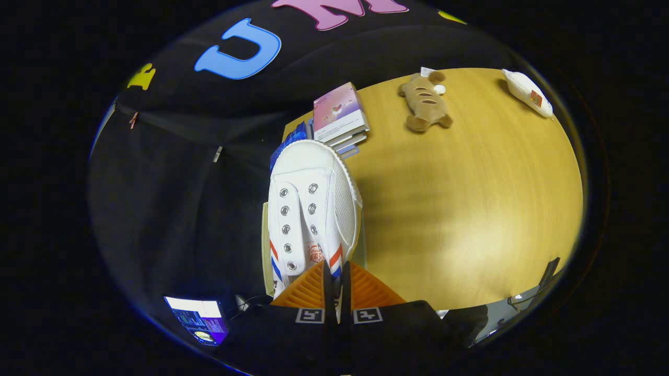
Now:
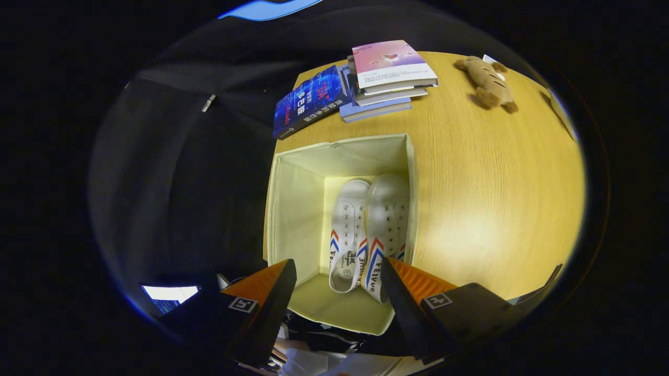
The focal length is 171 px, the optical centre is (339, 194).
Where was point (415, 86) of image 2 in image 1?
[353, 135]
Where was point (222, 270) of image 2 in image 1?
[240, 292]
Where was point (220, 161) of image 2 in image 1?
[234, 202]
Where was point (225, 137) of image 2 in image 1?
[235, 182]
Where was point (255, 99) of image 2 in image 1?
[256, 148]
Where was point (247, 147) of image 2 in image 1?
[255, 190]
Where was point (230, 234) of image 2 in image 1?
[246, 262]
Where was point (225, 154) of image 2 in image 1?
[237, 196]
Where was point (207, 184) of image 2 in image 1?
[225, 221]
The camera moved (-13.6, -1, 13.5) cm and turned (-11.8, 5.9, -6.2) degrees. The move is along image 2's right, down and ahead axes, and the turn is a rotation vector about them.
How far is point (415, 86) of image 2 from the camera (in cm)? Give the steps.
Match in image 1: (353, 135)
Lens distortion: too large to triangulate
Depth by eye: about 25.2 cm
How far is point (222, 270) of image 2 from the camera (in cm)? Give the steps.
Match in image 1: (240, 292)
Lens distortion: too large to triangulate
Depth by eye: about 63.0 cm
